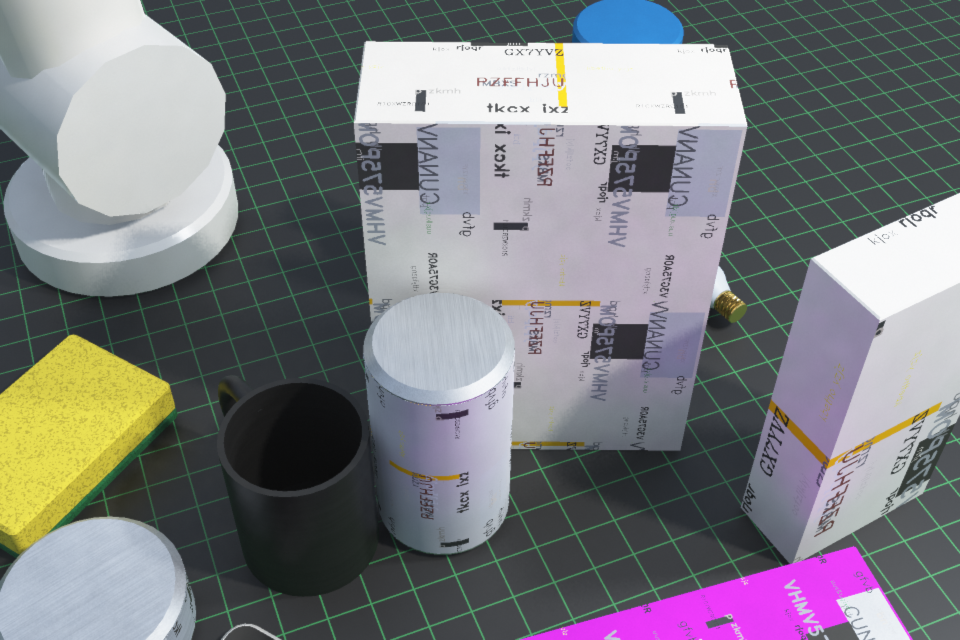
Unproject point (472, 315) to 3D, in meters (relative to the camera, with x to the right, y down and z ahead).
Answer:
(-0.003, -0.002, 0.527)

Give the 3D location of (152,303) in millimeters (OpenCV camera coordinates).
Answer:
(-193, -10, 702)

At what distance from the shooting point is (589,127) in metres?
0.476

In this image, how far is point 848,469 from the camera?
536 mm

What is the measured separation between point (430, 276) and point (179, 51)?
20.8 centimetres

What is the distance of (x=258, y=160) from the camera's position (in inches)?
31.29

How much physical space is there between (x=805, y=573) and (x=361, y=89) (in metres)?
0.292

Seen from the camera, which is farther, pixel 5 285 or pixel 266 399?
pixel 5 285

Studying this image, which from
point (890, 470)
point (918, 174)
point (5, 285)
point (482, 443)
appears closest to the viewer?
point (482, 443)

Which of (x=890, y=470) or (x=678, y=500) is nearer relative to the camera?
(x=890, y=470)

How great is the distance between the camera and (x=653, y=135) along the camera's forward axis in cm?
47.9

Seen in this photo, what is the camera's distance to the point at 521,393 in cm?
59.5

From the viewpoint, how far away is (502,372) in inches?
19.97

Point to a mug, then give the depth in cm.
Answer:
(295, 456), 59.2 cm

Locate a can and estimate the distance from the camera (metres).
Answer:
(441, 420), 0.504 metres

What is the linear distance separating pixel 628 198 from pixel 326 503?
18.5 centimetres

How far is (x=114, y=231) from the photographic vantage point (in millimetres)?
693

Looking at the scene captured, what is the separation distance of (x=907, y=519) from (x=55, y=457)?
427 millimetres

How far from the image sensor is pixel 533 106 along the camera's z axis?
0.482 meters
